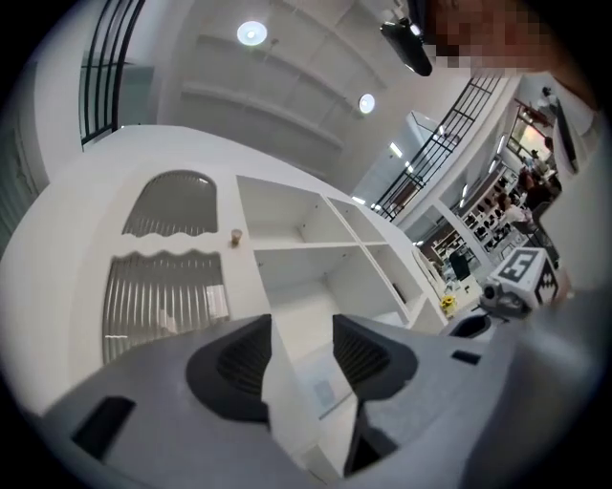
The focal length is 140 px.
[request] Please tell me the depth of the point at (321, 122) as seen from the camera. No need to be exact. Write numbers in words.
[reply] four hundred one centimetres
[request] Please tell me the depth of the point at (302, 194) as seen from the camera. No need to be exact. Write numbers in words.
[reply] sixty-three centimetres
[request] Please tell me the depth of the point at (314, 224) as seen from the camera. No need to be exact. Write numbers in words.
[reply] seventy-one centimetres
[request] Please tell me the depth of the point at (349, 238) as seen from the camera. No need to be exact. Write numbers in words.
[reply] fifty-four centimetres
